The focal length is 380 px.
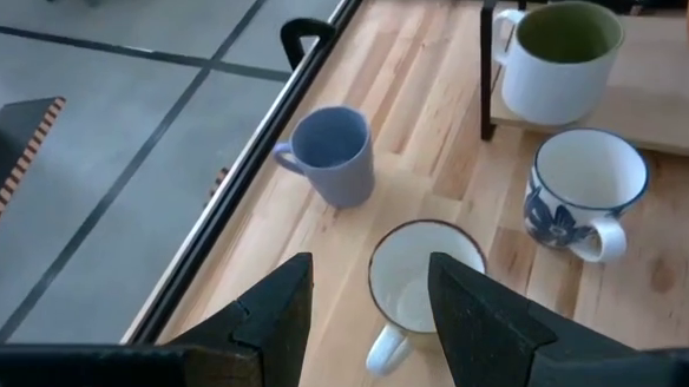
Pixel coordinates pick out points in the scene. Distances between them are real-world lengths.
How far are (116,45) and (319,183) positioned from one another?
273.9 centimetres

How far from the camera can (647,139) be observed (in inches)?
15.51

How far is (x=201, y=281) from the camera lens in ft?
1.543

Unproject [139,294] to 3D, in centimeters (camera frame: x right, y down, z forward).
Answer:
(-81.8, 40.3, 149.8)

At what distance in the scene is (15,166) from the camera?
2.048m

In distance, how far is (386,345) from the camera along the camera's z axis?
0.940 feet

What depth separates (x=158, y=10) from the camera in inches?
103.99

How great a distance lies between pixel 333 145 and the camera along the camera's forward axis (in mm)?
463

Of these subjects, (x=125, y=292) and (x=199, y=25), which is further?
(x=199, y=25)

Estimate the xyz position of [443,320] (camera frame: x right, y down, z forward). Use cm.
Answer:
(2.4, 3.2, 9.4)

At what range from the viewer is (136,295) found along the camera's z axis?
4.918 feet

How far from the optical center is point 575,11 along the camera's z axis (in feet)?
1.288

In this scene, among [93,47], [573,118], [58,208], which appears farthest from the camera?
[93,47]

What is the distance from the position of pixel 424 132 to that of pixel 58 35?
10.863ft

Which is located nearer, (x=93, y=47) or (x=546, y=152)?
(x=546, y=152)

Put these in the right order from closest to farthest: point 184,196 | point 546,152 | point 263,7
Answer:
point 546,152 → point 184,196 → point 263,7

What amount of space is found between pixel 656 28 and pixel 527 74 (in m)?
0.228

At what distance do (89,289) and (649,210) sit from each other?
73.07 inches

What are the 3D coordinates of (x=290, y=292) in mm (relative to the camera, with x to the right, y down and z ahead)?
(-11, 20, 78)

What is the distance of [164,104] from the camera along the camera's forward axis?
2091 millimetres

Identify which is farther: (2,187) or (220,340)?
(2,187)

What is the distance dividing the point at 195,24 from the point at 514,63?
2537 mm

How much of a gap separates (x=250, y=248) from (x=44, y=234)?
1861mm
